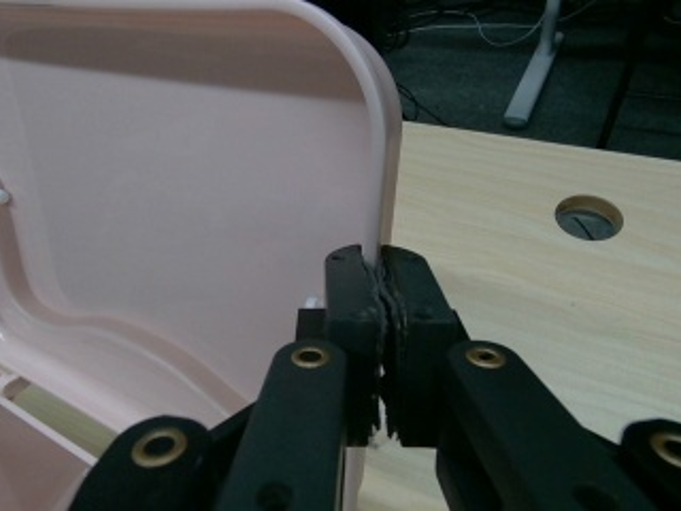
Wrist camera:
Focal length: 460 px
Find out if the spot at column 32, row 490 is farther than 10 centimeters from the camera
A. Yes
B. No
A
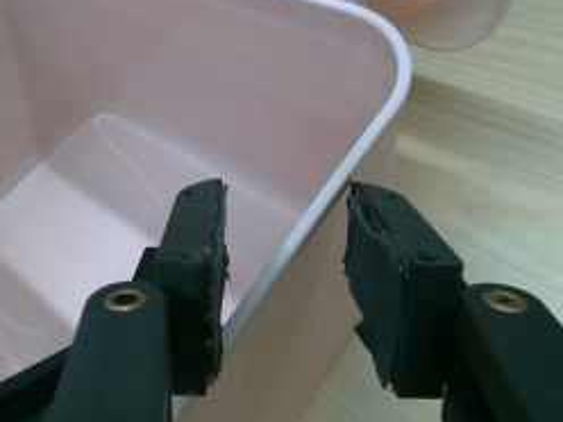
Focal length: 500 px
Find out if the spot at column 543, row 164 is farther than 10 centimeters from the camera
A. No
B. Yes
B
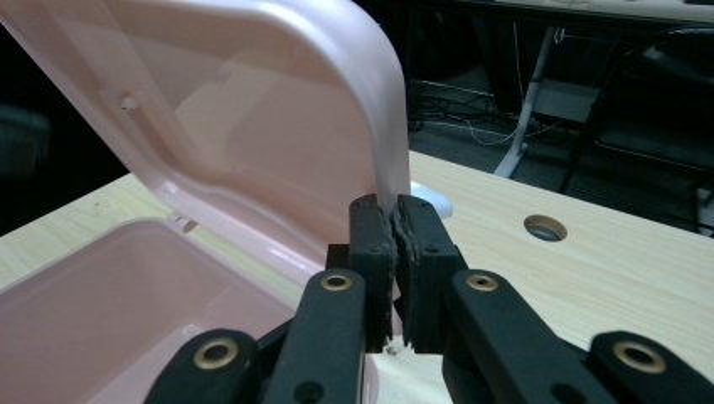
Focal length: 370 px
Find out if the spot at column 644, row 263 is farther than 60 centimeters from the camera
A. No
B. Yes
A
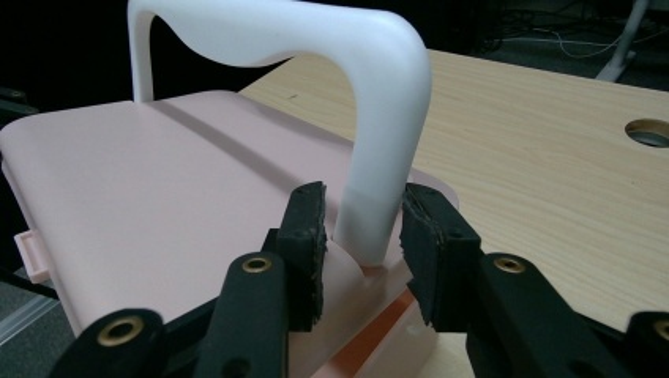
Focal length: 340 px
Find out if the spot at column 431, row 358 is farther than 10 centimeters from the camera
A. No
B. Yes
B
